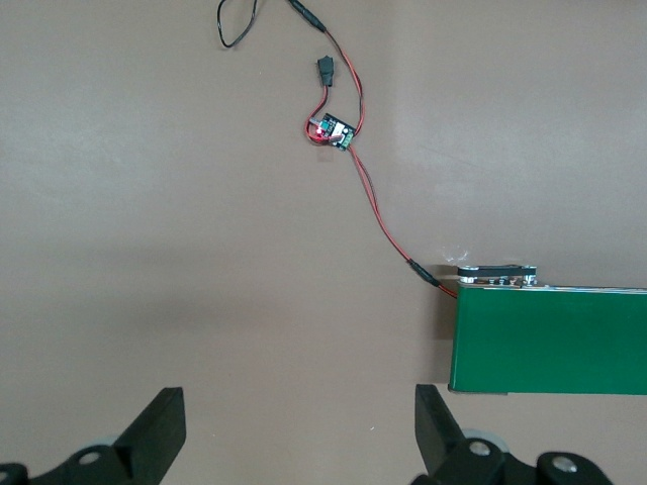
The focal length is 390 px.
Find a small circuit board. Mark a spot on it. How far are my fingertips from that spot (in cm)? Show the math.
Where the fingertips would meet: pixel (302, 394), depth: about 16.4 cm
Small circuit board: pixel (338, 130), depth: about 54.9 cm
Ahead = object depth - fingertip depth = 54.9 - 16.4 = 38.5 cm
Right of the fingertips: about 2.6 cm
Down from the fingertips: about -22.5 cm
Total distance = sqrt(ahead^2 + right^2 + down^2) = sqrt(38.5^2 + 2.6^2 + (-22.5)^2) = 44.7 cm
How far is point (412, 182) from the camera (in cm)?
57.3
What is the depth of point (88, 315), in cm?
58.5
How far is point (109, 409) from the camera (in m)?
0.605
